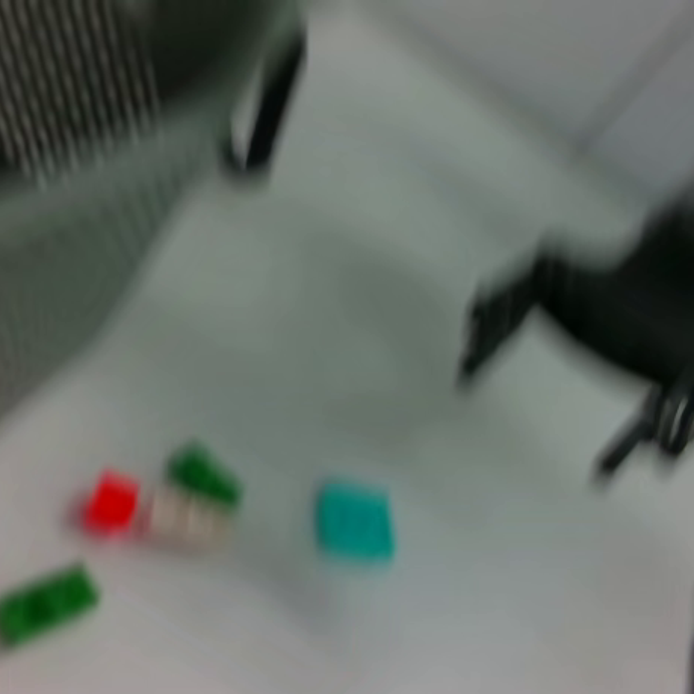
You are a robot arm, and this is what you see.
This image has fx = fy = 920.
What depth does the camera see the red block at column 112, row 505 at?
347 millimetres.
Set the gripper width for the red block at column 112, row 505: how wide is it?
17 millimetres.
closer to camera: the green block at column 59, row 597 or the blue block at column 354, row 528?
The green block.
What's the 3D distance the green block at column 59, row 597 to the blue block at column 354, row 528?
135 millimetres.
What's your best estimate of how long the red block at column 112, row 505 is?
24 millimetres.
